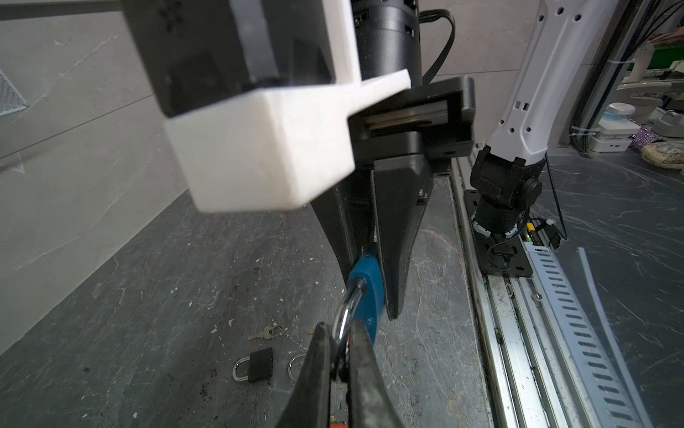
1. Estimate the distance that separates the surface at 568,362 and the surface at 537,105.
28.7cm
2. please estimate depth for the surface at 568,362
28.0cm
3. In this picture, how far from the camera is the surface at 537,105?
29.3cm
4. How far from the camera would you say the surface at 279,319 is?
36.6cm
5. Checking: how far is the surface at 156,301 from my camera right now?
41.7cm
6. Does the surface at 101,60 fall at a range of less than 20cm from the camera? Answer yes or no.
no
